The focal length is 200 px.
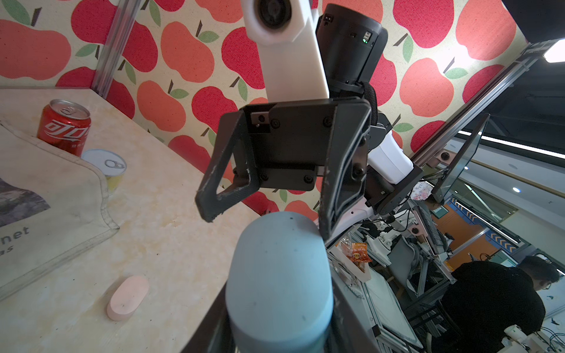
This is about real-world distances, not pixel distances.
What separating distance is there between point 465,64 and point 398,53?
0.685 feet

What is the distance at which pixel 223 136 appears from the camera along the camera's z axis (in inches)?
5.52

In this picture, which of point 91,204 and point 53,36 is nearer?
point 91,204

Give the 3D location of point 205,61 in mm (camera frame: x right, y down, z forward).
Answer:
(-246, -350, 661)

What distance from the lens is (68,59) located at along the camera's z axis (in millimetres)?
572

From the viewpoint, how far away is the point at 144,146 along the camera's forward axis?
61.7cm

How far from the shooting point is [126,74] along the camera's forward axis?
69.5cm

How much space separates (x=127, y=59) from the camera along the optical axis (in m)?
0.679

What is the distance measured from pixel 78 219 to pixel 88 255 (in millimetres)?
61

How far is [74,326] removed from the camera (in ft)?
0.883

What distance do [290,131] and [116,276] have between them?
396 mm

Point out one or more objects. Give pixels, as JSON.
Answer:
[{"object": "blue case", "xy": [279, 275]}]

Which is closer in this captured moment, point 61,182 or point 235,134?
point 235,134

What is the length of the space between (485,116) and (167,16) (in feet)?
3.160

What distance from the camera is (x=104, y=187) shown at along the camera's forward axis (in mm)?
368

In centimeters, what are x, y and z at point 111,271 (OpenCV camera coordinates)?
(-28.7, 15.9, 33.8)

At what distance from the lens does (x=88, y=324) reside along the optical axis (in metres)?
0.278

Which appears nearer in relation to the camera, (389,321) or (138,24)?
(138,24)
